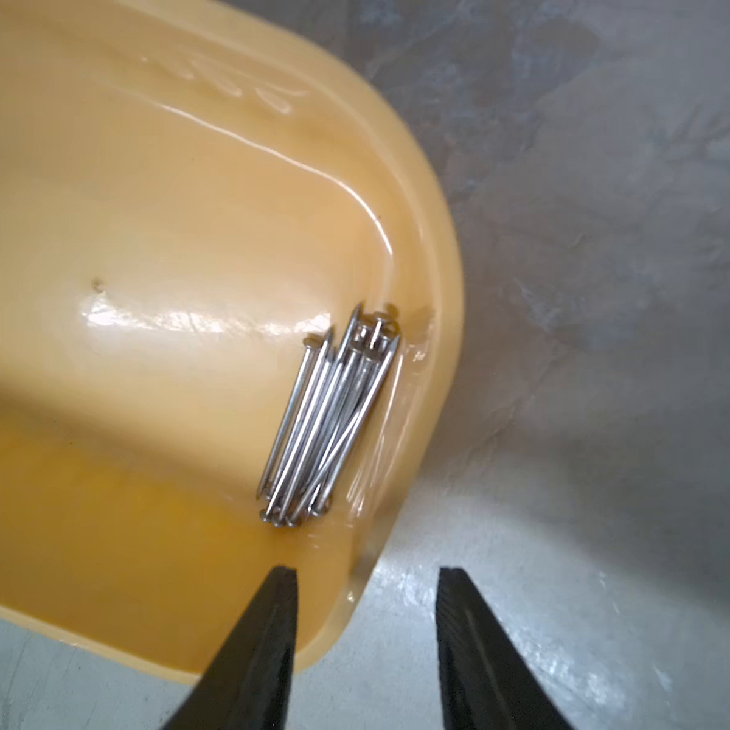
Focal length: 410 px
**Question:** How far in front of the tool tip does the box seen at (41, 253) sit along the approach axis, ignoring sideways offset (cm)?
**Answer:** roughly 8.8 centimeters

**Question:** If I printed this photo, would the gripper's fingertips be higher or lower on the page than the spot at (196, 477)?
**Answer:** lower

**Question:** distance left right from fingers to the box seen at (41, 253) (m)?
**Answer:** left: 0.121 meters

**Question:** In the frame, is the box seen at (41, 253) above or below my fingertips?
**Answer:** above

